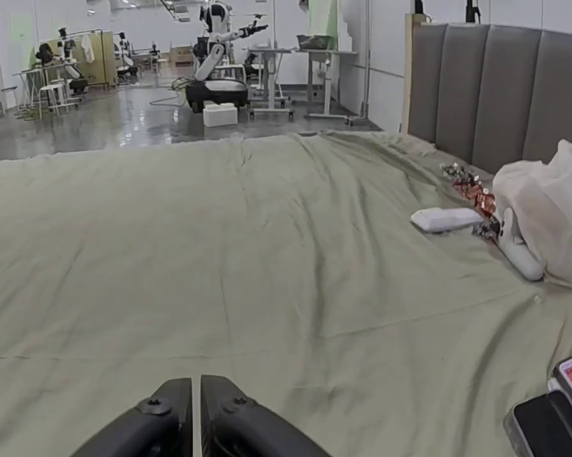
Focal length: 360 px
| nearer item, the point at 0,40 vs the point at 174,118 | The point at 174,118 |
| measured depth of the point at 419,205 | 0.632 m |
| depth to the point at 75,265 | 0.419 m |
| the point at 130,206 camera distance | 0.585 m |
| the point at 162,435 range from camera | 0.070 m |
| real distance the point at 419,205 to the point at 0,40 | 7.252 m |
| viewer distance to the point at 435,8 | 6.870 m |
